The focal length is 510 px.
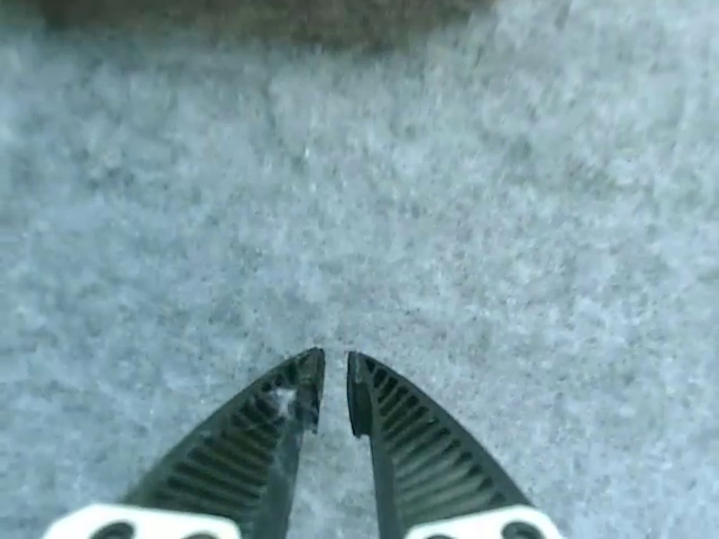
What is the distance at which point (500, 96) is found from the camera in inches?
5.58

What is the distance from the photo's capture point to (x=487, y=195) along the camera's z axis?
138 millimetres

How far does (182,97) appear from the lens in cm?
13.2

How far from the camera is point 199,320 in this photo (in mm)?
127

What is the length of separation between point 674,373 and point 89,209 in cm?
16.0

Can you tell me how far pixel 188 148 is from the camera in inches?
5.16

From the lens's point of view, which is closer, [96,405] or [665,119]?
[96,405]

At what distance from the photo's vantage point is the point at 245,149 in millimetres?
132

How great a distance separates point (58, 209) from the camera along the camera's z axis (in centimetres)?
12.6

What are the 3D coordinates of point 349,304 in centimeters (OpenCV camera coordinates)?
(-0.6, 0.9, 13.1)

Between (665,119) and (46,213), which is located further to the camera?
(665,119)

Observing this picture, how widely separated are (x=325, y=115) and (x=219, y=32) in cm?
3.6

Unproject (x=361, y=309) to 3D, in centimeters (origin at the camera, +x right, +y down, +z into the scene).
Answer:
(-0.3, 1.0, 13.1)

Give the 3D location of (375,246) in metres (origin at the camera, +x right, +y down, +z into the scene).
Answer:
(0.001, -0.006, 0.133)

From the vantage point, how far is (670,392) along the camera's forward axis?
0.14 m

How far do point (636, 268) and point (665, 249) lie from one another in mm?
10

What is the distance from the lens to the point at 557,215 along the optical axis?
14.0 cm

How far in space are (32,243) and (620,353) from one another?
15.5 cm

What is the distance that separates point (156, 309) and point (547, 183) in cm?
10.9

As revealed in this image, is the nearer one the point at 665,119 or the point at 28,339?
the point at 28,339

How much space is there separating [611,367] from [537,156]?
6.1 cm
